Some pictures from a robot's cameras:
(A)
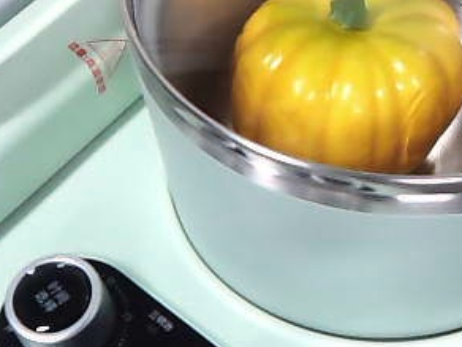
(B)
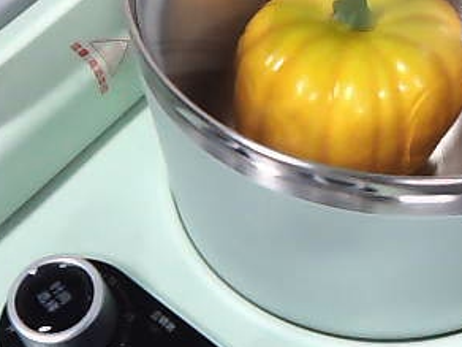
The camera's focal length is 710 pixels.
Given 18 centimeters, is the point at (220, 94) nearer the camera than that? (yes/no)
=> No.
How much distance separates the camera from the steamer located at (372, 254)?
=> 19.0 centimeters.
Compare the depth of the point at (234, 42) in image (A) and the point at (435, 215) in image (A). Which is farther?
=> The point at (234, 42) in image (A).
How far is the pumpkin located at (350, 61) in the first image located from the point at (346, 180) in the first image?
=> 7.3 centimeters.
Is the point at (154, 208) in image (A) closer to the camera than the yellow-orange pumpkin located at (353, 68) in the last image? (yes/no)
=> No.
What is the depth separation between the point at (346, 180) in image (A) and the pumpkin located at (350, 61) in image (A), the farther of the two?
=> 6.2 centimeters.
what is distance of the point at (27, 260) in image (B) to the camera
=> 26.3 centimeters.
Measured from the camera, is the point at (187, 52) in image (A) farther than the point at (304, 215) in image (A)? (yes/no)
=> Yes.
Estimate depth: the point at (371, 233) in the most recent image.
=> 18.1 centimeters.
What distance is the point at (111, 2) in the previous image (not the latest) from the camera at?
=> 28.7 centimeters.
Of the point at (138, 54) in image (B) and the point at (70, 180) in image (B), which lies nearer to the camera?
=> The point at (138, 54) in image (B).
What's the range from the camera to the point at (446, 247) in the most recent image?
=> 18.5 centimeters.
